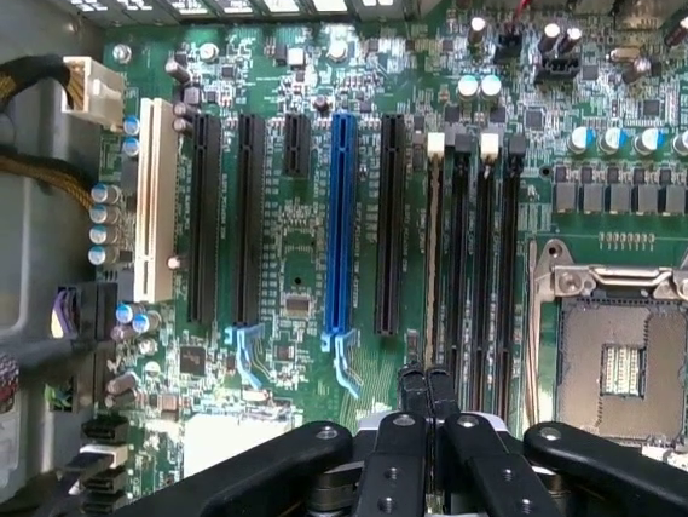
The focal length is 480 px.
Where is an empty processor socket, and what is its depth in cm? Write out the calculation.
Pixel: (624, 358)
Edge pixels: (558, 367), (682, 372)
Apparent span = sqrt((682 - 558)^2 + (372 - 367)^2) = 124 px
Real span: about 4.8 cm
Distance from the camera = focal length * real span / apparent span = 480 * 4.8 / 124 = 18.6 cm
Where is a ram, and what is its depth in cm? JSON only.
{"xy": [433, 257], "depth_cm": 19.3}
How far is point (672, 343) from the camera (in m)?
0.187
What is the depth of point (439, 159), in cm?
18.6
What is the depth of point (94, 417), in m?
0.216
